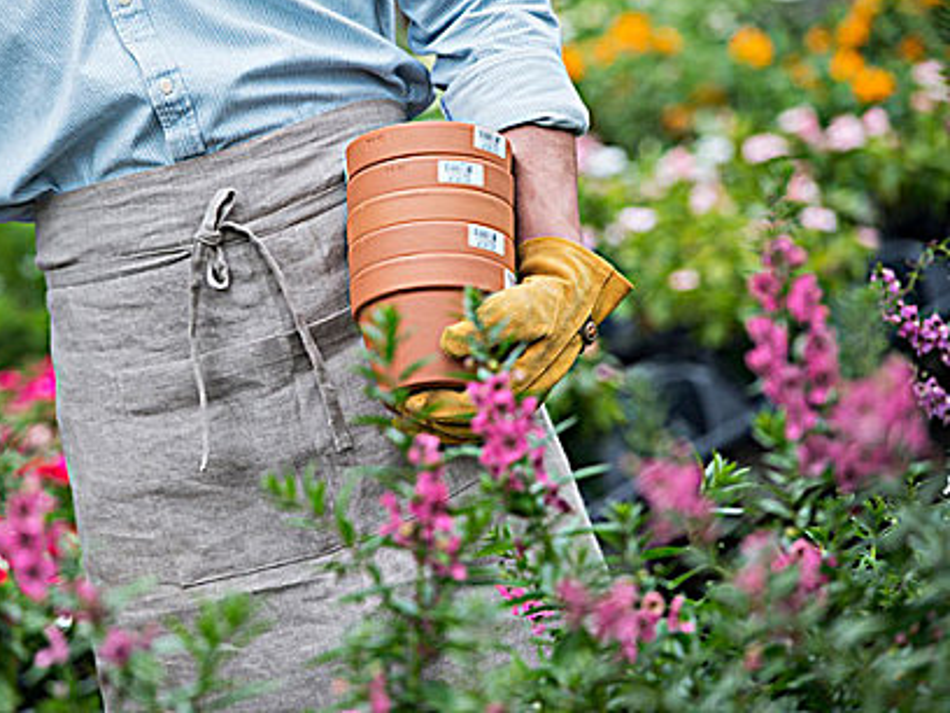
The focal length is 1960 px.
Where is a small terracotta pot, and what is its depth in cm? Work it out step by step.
Pixel: (429, 178)
Opposite edges: (348, 182), (511, 175)
Apparent size = √((511 - 348)² + (182 - 175)²) = 163 px
Real size ≈ 13.3 cm
Distance = focal length · real size / apparent size = 1960 · 13.3 / 163 = 159.9 cm
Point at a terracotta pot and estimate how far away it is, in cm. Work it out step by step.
Pixel: (427, 145)
Opposite edges: (348, 147), (506, 140)
Apparent size = √((506 - 348)² + (147 - 140)²) = 158 px
Real size ≈ 12.9 cm
Distance = focal length · real size / apparent size = 1960 · 12.9 / 158 = 160.0 cm
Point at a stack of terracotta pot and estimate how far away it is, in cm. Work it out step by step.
Pixel: (427, 231)
Opposite edges: (415, 387), (436, 122)
Apparent size = √((436 - 415)² + (387 - 122)²) = 266 px
Real size ≈ 21.6 cm
Distance = focal length · real size / apparent size = 1960 · 21.6 / 266 = 159.2 cm
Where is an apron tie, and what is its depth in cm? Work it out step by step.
Pixel: (220, 283)
Opposite edges: (203, 215), (336, 448)
Apparent size = √((336 - 203)² + (448 - 215)²) = 268 px
Real size ≈ 23.3 cm
Distance = focal length · real size / apparent size = 1960 · 23.3 / 268 = 170.4 cm
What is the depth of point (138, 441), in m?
1.755
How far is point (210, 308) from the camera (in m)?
1.719
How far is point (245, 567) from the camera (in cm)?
172.2
